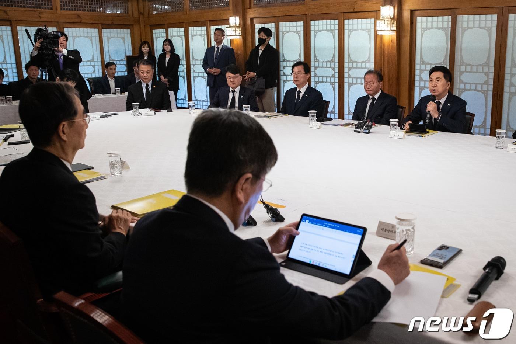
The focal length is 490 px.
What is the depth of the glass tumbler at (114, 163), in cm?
285.7
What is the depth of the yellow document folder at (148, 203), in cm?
227.3
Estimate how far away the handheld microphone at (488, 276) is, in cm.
147.6
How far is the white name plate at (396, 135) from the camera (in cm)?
388.9
